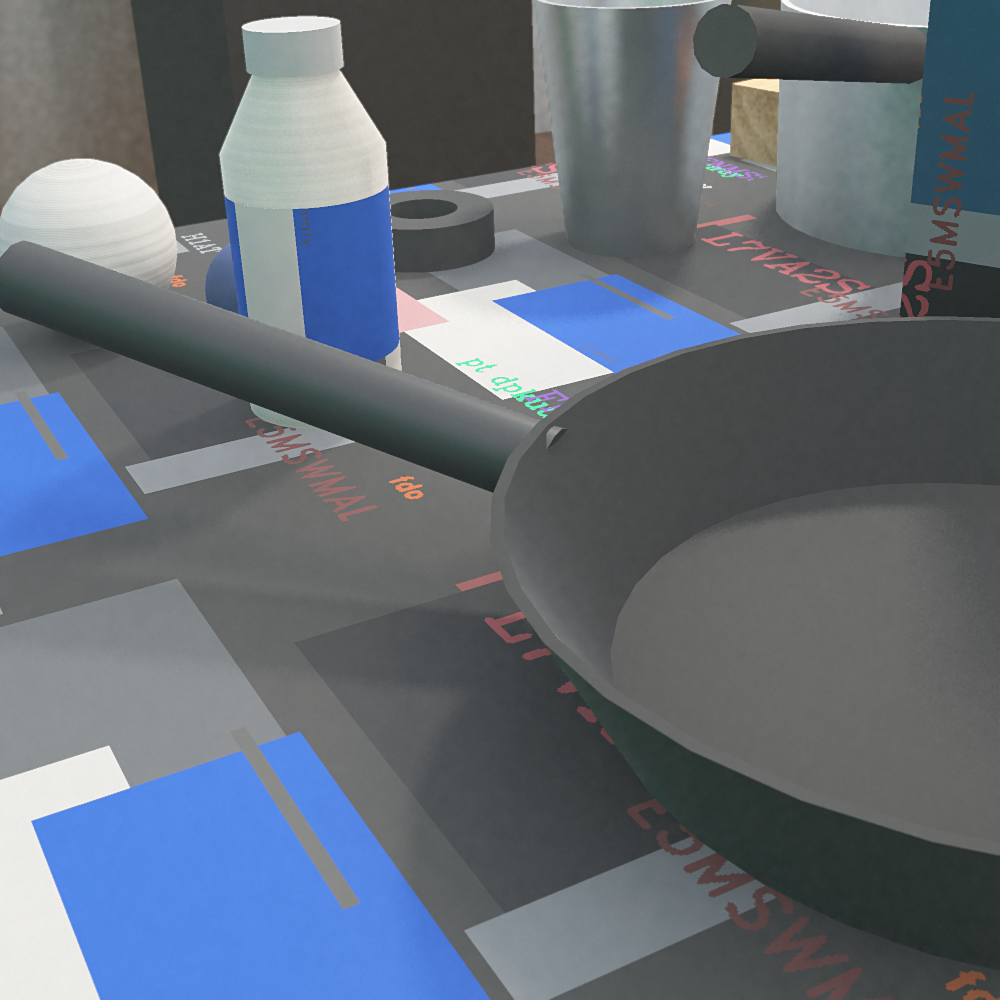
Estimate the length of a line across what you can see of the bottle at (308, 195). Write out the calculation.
Actual size ≈ 5.2 cm
Opposite edges: (225, 202), (388, 190)
Apparent size = √((388 - 225)² + (202 - 190)²) = 163 px
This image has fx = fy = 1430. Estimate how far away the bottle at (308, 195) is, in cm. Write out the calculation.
Distance = focal length × actual size / apparent size = 1430 × 5.2 / 163 = 45.6 cm
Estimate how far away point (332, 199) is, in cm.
44.1
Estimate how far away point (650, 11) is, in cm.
56.6
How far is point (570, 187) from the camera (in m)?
0.623
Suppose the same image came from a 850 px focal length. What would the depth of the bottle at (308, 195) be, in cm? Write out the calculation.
Distance = focal length × actual size / apparent size = 850 × 5.2 / 163 = 27.1 cm
